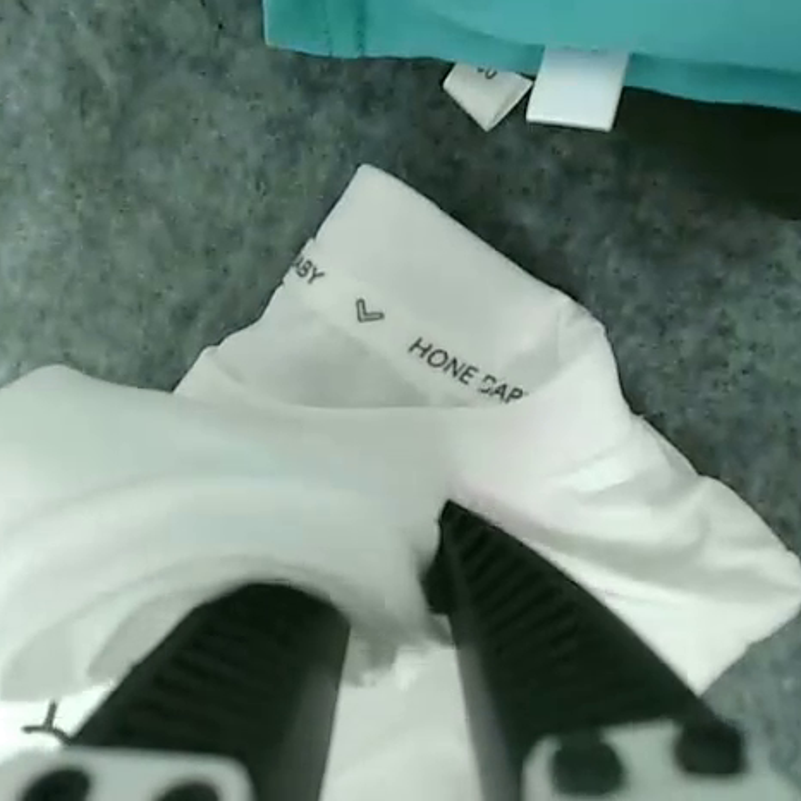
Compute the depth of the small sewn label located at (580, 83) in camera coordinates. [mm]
121
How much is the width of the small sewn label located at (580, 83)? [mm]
13
